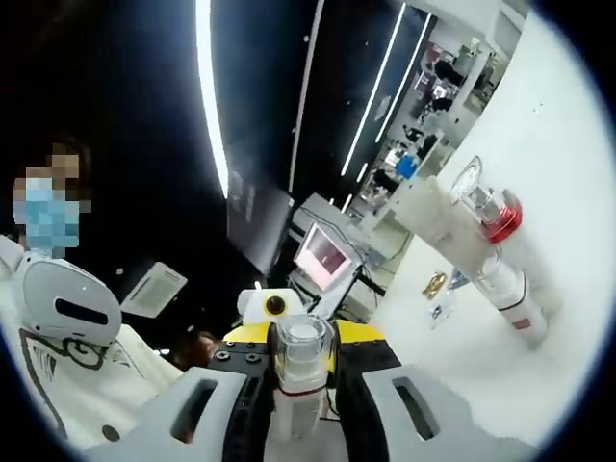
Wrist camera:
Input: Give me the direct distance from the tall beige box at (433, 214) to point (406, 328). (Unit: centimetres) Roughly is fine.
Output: Somewhere around 32 centimetres.
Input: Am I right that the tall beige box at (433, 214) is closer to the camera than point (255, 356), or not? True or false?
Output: false
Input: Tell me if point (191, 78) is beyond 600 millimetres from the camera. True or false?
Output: true
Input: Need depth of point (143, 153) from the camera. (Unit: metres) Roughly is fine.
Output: Estimated at 1.47 metres.
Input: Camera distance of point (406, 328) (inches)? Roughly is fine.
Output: Roughly 14 inches.
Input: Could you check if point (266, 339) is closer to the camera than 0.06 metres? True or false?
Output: false
